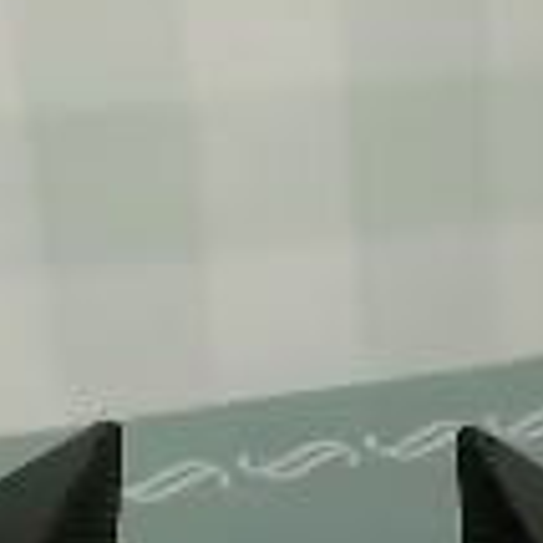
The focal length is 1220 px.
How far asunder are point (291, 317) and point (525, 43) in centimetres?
9.2

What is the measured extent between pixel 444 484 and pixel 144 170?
0.382 ft

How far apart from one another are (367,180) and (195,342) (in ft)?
0.194

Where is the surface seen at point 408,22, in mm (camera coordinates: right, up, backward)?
(34, 62, -302)

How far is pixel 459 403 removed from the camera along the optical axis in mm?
322

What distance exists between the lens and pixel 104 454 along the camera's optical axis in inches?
4.28

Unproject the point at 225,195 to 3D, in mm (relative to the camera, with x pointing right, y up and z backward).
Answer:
(-11, 19, -297)

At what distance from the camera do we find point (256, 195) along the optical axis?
0.981ft

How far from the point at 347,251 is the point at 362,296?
13 mm

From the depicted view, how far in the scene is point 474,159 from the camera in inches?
12.27

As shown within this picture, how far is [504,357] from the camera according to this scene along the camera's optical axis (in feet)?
1.059

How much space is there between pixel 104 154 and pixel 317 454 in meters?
0.094

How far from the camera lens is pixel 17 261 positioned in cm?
28.7

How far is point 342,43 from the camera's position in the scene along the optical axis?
299mm

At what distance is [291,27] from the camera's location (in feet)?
0.967

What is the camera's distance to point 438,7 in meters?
0.303

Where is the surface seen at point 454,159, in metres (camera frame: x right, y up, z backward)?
(0.047, 0.029, -0.310)
